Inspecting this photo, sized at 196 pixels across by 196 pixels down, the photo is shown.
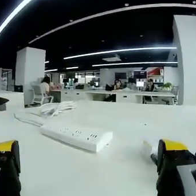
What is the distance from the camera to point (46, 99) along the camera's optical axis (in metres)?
3.059

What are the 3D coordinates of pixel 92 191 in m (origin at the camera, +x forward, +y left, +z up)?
(0.142, 0.005, -0.142)

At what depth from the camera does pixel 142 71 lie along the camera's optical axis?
4974mm

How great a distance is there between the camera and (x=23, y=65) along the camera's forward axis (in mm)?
3972

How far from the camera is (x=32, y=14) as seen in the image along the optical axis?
91.81 inches

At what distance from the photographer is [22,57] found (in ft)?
13.188

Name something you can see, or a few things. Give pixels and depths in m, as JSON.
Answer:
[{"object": "power strip", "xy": [76, 136], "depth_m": 0.296}, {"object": "charger", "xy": [148, 147], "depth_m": 0.224}]

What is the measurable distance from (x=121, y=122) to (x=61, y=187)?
0.386 meters

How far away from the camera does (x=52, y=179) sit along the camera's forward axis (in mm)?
160

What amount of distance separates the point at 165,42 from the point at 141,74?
181.2cm

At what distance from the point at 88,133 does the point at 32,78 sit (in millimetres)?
4684

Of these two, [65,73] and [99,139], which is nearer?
[99,139]

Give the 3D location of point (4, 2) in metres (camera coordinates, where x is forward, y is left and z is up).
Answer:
(1.469, 2.103, 2.178)

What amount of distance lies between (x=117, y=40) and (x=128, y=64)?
4.526 feet

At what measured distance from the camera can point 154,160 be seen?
188 mm

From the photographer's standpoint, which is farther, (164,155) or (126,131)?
(126,131)

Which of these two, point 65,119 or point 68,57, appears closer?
point 65,119

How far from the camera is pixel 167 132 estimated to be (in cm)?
34.8
